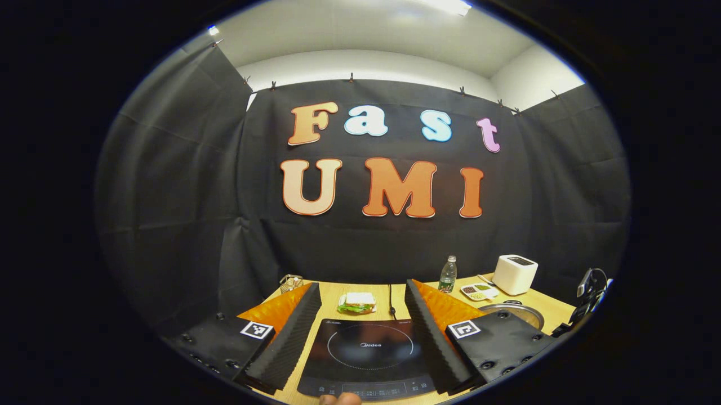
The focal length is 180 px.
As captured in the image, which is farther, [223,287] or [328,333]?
[223,287]

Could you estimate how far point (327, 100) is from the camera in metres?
0.89

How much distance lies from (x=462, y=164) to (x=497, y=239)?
1.808 feet

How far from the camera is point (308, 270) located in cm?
82.4

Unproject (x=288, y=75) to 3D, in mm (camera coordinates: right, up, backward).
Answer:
(-538, 1096, -931)

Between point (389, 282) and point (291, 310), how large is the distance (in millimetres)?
832

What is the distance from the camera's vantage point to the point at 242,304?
647mm

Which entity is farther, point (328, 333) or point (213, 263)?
point (213, 263)

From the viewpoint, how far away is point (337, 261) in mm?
819

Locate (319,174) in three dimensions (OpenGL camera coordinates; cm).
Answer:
(-20.0, 16.5, -85.2)

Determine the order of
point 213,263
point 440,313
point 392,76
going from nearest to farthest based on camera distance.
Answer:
point 440,313
point 213,263
point 392,76

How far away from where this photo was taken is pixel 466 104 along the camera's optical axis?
877mm

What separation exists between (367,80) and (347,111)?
343mm

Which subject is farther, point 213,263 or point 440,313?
point 213,263

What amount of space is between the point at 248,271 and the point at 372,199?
0.80m

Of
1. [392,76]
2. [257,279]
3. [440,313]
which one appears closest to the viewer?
[440,313]

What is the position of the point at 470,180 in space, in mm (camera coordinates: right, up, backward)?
(592, 144, -834)

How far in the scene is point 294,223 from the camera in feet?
2.75

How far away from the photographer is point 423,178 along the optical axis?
834 mm

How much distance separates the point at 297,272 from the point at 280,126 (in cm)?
92.9

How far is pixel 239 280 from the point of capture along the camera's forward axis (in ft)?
2.27

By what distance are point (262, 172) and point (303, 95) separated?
0.61m

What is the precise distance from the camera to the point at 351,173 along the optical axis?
2.774 ft
